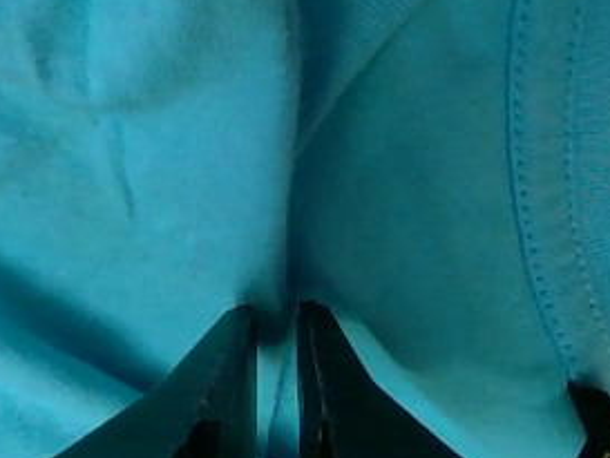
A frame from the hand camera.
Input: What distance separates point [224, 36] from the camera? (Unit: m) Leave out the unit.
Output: 0.121
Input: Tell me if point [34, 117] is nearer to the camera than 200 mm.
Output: yep
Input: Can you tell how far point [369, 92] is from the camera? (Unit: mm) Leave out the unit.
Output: 131
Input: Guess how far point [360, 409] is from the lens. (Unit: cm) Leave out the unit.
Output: 9.9
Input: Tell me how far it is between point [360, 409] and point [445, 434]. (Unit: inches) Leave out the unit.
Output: 0.5
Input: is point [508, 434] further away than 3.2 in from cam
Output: yep
